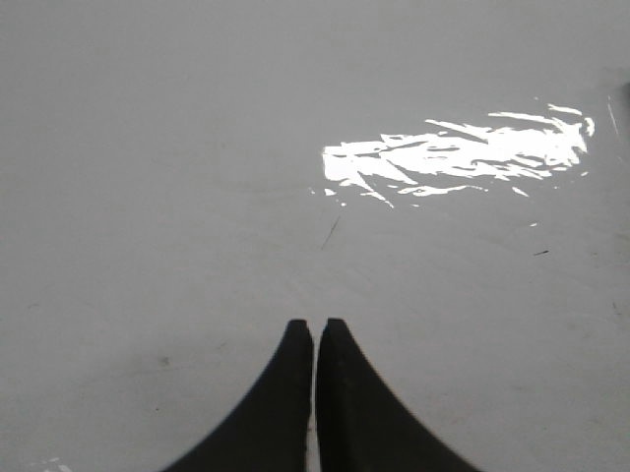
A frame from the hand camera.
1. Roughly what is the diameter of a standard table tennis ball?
A standard table tennis ball is 40 millimetres across.
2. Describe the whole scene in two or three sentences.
A plain, greyish, slightly glossy surface fills nearly all of the view, with a few small dark marks on it. A bright, streaky white reflection shines toward the upper right. Two dark, pointed gripper fingers reach in from the bottom edge.
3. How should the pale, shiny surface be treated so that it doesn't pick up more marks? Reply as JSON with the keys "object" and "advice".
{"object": "pale shiny surface", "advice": "Touch it lightly, avoid dragging hard tips across it, and wipe it with a soft cloth."}
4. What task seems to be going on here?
No clear task is under way; the gripper is just facing a mostly bare surface.
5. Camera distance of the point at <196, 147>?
0.234 m
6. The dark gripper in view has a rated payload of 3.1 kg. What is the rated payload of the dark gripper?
3.1 kg
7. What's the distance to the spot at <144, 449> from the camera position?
0.186 m
